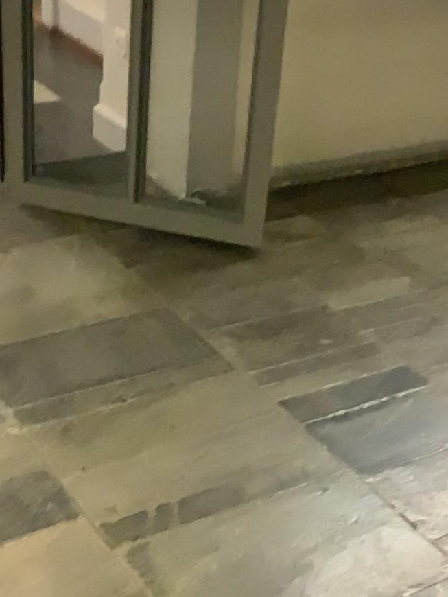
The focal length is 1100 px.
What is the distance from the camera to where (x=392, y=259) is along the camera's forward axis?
3373mm

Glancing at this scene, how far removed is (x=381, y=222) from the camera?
11.9ft

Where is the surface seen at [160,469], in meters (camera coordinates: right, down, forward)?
(-0.13, 0.36, 2.32)

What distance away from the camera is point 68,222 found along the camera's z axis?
339 centimetres

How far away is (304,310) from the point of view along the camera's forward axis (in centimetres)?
303

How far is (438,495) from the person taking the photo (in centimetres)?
234

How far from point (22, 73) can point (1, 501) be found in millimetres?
1821

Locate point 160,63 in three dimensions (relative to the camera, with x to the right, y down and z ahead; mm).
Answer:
(-195, -723, 3368)

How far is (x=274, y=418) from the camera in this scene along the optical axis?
2.54 metres

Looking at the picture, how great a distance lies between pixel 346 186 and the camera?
12.7ft

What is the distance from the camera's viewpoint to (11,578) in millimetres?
2003

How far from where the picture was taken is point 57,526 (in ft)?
7.01

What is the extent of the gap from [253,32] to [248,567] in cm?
179

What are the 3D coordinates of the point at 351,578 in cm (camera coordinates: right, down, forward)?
(24, 53, 208)
